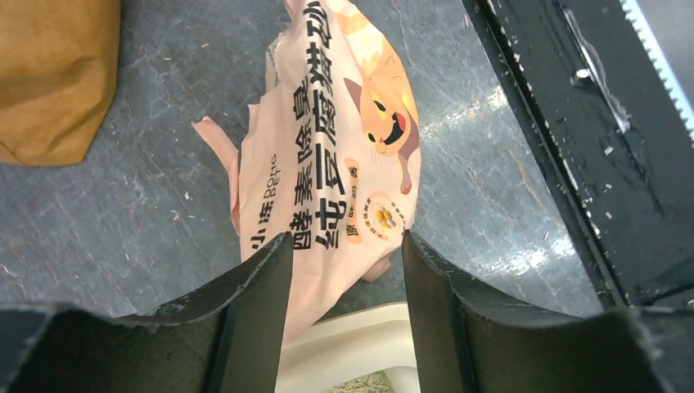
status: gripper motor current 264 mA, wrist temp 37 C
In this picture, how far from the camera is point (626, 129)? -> 337mm
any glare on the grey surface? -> Yes, some bright reflections on the right side.
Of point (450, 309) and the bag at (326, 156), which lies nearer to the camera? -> point (450, 309)
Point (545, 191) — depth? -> 346mm
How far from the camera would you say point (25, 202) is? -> 405mm
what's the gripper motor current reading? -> The gripper motor current is 264 mA.
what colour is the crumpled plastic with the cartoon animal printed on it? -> It's a pale pink or peach colour.
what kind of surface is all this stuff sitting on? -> It's a smooth grey surface with fine debris scattered over it.
